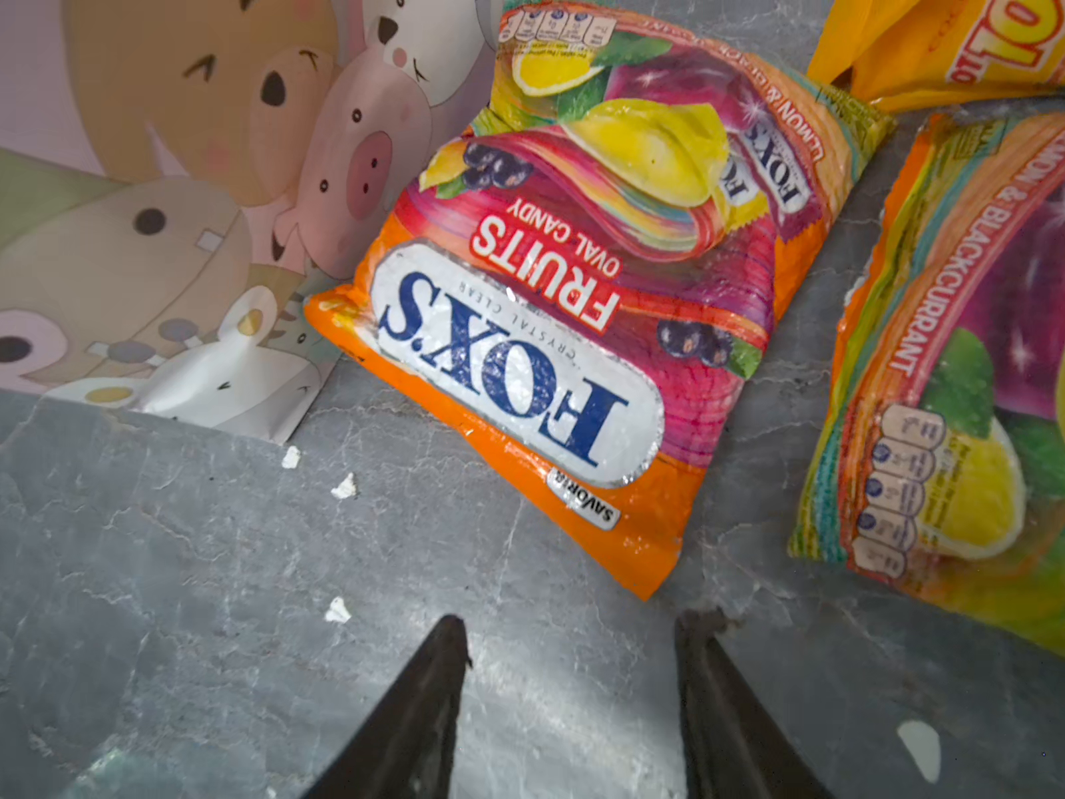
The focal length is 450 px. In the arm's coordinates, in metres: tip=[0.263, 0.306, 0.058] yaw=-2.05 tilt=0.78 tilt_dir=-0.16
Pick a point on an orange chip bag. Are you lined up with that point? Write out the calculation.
Orange chip bag: at (936, 51)
Spot straight below the gripper: (606, 599)
Gap right in the image ≈ 0.102 m
Gap up in the image ≈ 0.138 m
Image right, in the arm's axes = (cos(yaw), sin(yaw)) = (cos(-2.05), sin(-2.05)) = (-0.461, -0.887)
Image up, in the arm's axes = (-sin(yaw), cos(yaw)) = (0.887, -0.461)
Move = gap right · image right + gap up · image up = 0.102 · (-0.461, -0.887) + 0.138 · (0.887, -0.461) = (0.075, -0.154) m
Goal = tip + move = (0.263, 0.306) + (0.075, -0.154) = (0.338, 0.152) m
Length of the move = √(0.075² + (-0.154)²) = 0.171 m
Lined up (within 0.02 m)? 0.171 ≥ 0.02, so no
